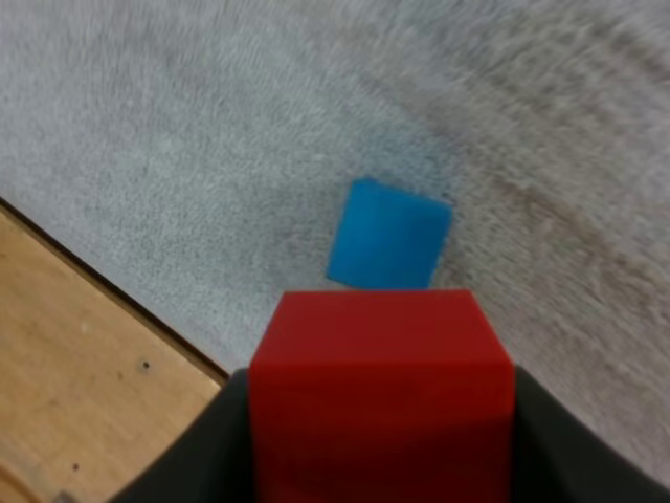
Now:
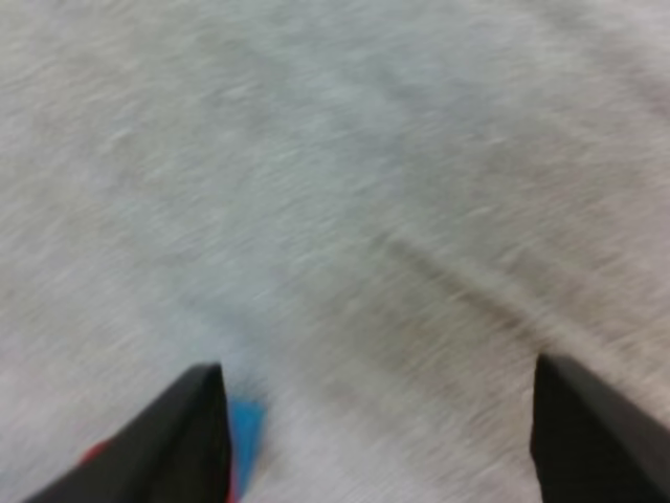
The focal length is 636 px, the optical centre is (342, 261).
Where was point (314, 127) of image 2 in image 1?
out of view
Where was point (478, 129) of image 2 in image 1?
out of view
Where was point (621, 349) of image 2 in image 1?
out of view
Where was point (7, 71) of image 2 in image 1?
out of view
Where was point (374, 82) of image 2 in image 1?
out of view
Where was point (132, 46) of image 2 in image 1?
out of view
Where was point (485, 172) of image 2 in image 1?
out of view
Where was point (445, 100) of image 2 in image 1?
out of view
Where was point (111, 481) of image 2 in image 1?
on the gripper
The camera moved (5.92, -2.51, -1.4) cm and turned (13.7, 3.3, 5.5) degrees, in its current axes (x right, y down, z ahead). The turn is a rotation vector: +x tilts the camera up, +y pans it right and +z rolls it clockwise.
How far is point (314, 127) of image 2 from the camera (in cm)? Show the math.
Match in image 1: out of view, so can't triangulate
Estimated depth: about 30.2 cm
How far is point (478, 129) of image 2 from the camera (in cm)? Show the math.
Match in image 1: out of view, so can't triangulate
Estimated depth: about 29.4 cm
